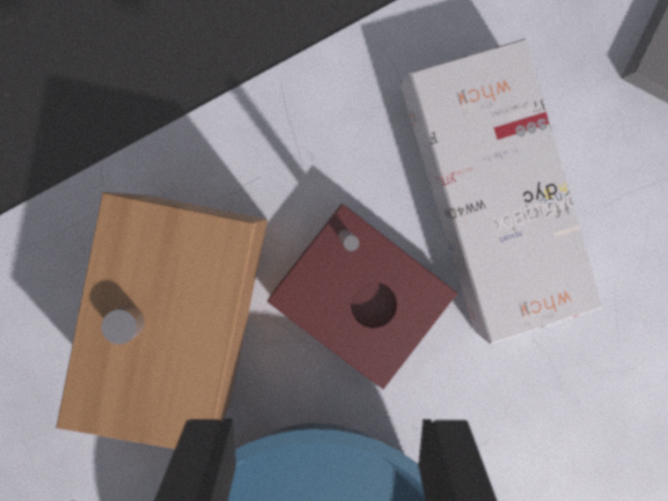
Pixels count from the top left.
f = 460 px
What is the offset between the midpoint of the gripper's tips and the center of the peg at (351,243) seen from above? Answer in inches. About 1.5 in
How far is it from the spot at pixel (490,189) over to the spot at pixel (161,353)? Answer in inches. About 5.3 in
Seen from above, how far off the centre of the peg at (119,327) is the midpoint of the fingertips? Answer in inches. About 2.7 in
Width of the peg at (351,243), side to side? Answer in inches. About 0.2 in
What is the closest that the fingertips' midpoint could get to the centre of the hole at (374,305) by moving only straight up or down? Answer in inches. About 0.9 in
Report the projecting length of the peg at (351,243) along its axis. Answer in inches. About 1.4 in
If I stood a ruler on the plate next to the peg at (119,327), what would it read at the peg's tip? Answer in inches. About 0.3 in
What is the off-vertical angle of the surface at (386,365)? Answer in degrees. About 90°
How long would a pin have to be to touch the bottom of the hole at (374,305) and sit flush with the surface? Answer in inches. About 0.3 in
